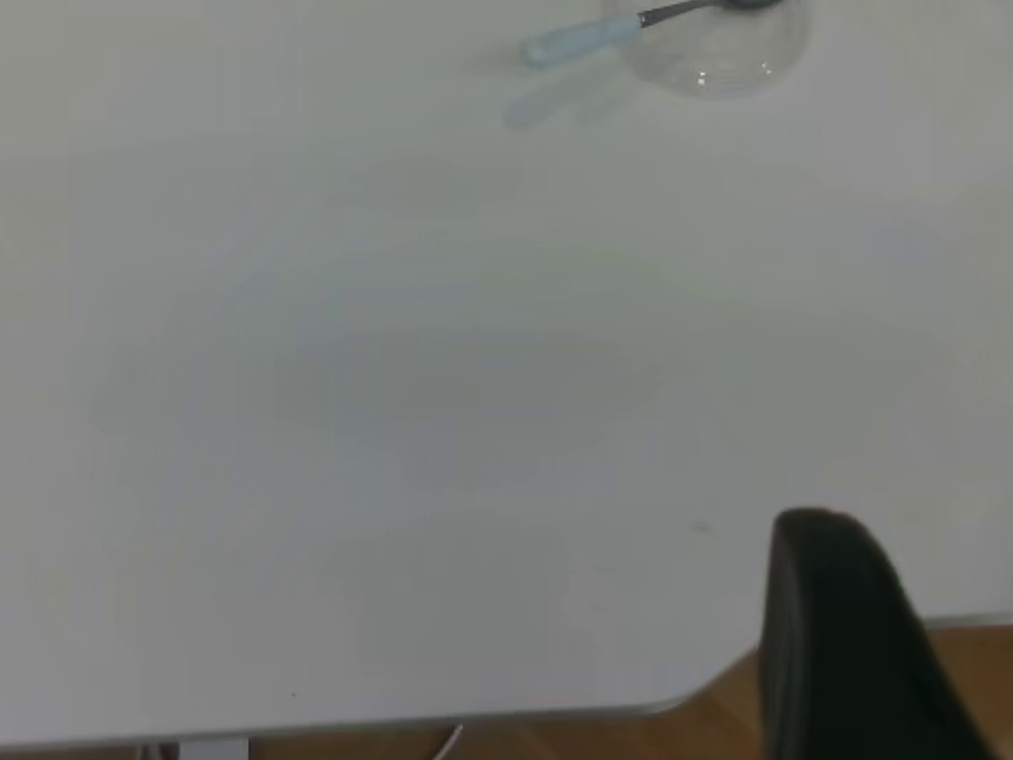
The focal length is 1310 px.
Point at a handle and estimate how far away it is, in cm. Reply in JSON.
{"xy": [562, 46], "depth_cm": 55.2}
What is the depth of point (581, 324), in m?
0.50
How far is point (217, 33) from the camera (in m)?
0.55
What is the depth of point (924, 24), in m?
0.56
